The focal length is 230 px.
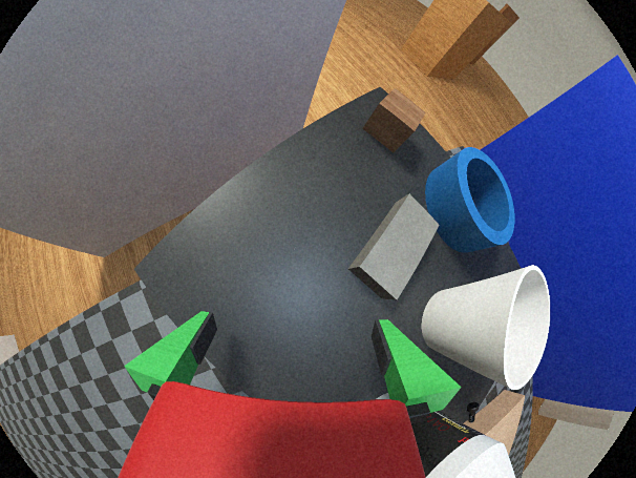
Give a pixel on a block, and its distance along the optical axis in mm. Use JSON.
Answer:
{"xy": [395, 249], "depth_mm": 162}

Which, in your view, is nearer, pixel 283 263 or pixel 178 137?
pixel 283 263

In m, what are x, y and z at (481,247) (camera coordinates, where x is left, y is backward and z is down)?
(-0.158, -0.179, 0.008)

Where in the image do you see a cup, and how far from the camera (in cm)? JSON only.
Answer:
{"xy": [485, 324], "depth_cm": 10.6}

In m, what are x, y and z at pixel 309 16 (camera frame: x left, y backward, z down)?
(0.013, -0.278, -0.418)

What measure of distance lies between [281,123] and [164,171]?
1.216 feet

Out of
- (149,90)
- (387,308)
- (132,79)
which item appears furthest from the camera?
(149,90)

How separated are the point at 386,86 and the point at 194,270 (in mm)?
1641

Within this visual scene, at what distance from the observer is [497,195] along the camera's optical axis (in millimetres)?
195

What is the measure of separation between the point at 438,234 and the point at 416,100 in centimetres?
159.3

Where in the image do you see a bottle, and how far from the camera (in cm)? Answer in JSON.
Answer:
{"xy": [449, 440], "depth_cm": 7.9}

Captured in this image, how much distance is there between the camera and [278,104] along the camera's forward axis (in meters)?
0.52

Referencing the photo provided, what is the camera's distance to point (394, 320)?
174 mm

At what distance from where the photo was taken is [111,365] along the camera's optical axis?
0.362 ft

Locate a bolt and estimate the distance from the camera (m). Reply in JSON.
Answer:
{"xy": [472, 409], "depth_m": 0.164}

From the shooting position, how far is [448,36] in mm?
1030

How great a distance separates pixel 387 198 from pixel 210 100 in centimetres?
43.7

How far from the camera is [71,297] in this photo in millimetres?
581

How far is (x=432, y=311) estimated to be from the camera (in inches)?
6.66

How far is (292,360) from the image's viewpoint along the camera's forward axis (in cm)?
15.0

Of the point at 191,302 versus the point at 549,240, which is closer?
the point at 191,302
